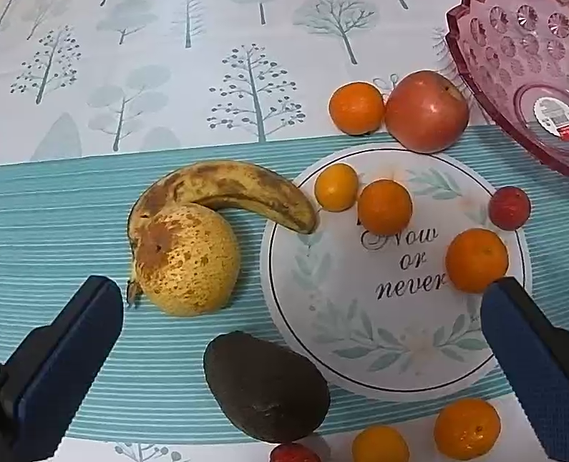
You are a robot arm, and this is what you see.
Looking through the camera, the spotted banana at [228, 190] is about 307mm away.
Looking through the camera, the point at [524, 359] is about 86mm away.
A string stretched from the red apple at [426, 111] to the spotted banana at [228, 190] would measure 159mm.
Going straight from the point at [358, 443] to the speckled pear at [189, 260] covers 145mm.
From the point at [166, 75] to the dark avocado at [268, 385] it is 309mm.
